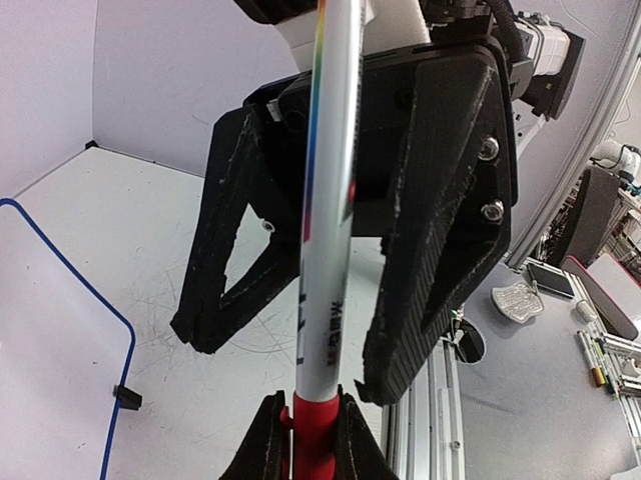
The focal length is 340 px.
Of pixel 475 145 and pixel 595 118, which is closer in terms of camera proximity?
pixel 475 145

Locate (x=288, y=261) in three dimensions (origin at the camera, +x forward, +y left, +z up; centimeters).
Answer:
(12.3, 0.8, -1.0)

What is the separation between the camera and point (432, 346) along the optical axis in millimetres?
76

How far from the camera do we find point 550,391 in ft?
1.417

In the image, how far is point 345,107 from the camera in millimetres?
63

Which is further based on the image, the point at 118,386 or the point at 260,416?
the point at 118,386

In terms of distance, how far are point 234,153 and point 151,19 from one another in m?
0.673

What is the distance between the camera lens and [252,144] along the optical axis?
0.106 meters

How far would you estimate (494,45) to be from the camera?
79 mm

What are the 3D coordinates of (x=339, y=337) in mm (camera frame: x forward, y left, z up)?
(72, -6, -23)

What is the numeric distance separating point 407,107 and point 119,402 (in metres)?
0.351

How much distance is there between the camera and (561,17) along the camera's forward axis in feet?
1.377

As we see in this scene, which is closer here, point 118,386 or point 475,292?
point 118,386

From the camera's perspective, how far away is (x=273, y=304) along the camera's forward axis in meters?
0.471

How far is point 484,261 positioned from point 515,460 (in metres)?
0.438

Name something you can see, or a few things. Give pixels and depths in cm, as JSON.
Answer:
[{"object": "marker", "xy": [326, 200], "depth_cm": 6.5}]

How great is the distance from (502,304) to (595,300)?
0.510m

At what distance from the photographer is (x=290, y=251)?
0.124 meters
